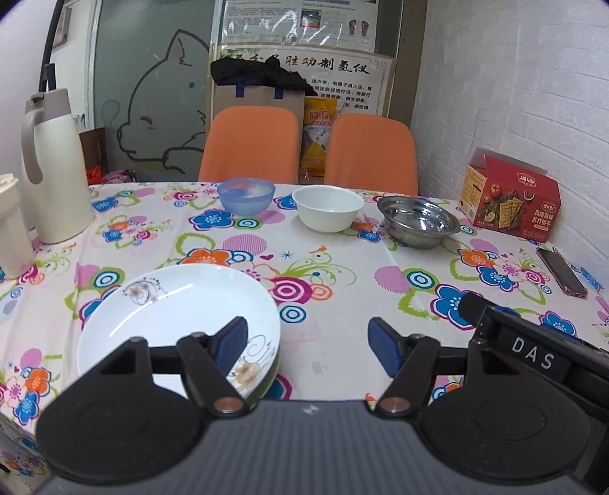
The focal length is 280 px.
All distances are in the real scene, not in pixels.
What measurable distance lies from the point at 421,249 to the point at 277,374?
0.301m

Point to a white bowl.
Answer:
(327, 208)

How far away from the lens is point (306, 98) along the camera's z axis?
3.987ft

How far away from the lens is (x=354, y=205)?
449mm

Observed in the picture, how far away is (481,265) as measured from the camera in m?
0.397

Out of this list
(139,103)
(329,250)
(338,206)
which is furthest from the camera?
(139,103)

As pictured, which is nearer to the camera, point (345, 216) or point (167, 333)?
point (167, 333)

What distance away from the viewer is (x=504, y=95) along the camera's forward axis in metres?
0.621

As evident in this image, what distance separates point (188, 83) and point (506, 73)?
143.2 centimetres

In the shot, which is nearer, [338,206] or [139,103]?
[338,206]

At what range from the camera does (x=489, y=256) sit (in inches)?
16.78

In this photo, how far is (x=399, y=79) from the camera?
3.960 feet

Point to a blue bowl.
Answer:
(246, 195)

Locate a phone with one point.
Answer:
(562, 270)

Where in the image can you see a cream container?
[11, 225]

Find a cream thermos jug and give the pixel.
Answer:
(53,168)

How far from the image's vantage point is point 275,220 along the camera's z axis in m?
0.452

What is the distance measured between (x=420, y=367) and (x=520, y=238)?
24.20 inches

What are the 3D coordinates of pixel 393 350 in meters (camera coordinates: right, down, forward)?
(0.032, 0.039, 0.107)

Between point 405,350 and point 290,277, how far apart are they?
0.784 feet

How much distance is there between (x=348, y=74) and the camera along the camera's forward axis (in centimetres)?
119.8

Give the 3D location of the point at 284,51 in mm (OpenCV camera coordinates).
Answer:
(-145, -983, 1123)

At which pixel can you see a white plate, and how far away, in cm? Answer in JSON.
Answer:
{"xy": [179, 312], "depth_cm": 24.8}
